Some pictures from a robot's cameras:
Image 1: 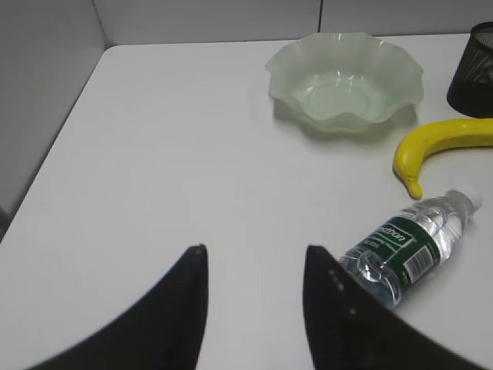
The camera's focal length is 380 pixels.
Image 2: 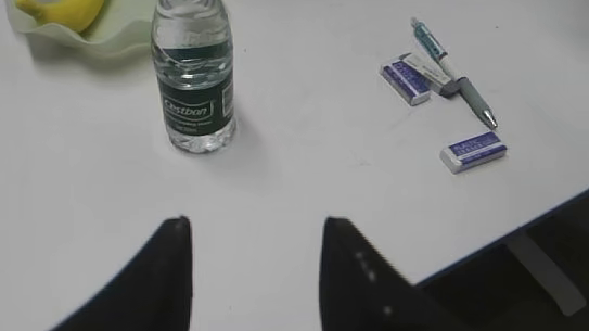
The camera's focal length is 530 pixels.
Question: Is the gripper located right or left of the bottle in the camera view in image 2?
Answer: right

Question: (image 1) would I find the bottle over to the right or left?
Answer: right

